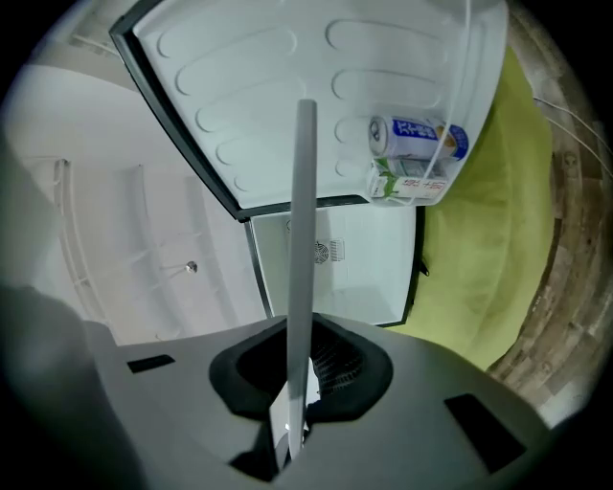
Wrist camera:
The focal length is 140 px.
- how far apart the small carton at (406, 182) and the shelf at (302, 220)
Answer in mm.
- 183 mm
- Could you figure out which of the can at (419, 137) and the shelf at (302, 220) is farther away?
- The can
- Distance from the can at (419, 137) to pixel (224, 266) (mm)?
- 3190 mm
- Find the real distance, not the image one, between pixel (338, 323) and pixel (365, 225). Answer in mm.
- 479 mm
